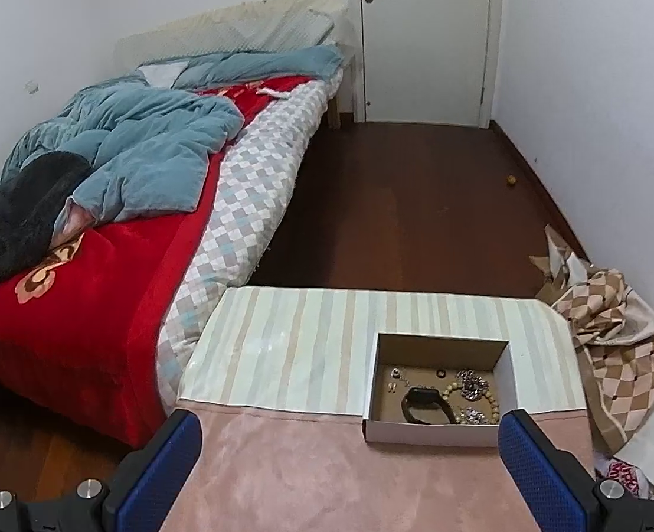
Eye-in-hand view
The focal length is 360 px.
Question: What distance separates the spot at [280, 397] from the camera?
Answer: ~45.9 centimeters.

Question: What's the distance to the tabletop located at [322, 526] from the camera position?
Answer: ~32.7 centimeters.

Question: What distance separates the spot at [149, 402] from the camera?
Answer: ~50.1 centimeters.

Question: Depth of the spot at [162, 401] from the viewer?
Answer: ~50.0 centimeters.

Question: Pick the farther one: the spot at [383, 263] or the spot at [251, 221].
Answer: The spot at [383, 263].

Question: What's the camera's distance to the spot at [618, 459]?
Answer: ~53.3 centimeters.

